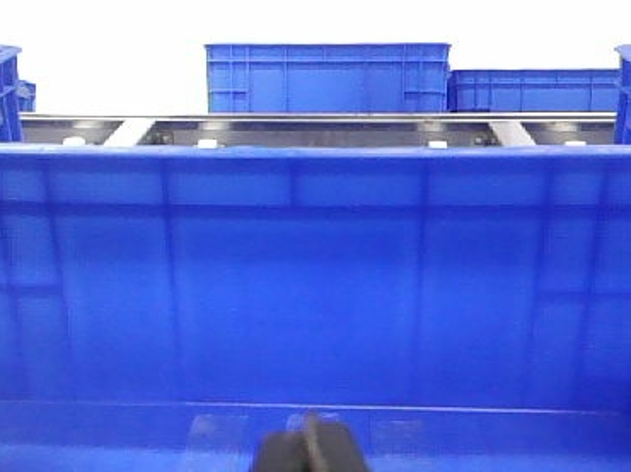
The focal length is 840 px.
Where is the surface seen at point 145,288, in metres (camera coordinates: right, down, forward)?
(-0.097, 0.030, 0.475)

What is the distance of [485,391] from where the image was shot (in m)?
0.495

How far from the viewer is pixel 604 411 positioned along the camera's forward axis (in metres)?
0.497

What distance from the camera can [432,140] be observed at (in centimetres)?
113.8

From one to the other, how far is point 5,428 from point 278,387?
0.160m

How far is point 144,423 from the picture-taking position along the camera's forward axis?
489 mm

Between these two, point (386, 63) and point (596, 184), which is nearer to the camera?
point (596, 184)

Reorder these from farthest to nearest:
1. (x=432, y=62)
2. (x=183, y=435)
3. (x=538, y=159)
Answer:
(x=432, y=62) > (x=183, y=435) > (x=538, y=159)

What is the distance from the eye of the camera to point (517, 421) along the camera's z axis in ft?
1.613

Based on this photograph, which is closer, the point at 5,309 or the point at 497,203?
the point at 497,203

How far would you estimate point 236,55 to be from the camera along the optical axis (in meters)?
1.513

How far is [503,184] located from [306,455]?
14.36 inches

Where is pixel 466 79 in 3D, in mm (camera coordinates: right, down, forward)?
(331, -344, 1873)

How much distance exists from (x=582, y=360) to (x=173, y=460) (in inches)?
9.39

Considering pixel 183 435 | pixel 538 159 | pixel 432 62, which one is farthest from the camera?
pixel 432 62

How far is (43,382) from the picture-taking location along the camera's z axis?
50.1cm

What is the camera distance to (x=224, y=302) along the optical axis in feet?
1.565

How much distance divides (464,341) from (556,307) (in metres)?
0.054

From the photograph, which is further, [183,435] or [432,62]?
[432,62]

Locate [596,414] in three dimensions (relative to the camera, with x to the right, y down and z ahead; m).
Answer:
(0.164, 0.105, 0.496)

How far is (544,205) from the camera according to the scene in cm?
45.2

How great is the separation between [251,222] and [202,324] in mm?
71

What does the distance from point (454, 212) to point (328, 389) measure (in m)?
0.131
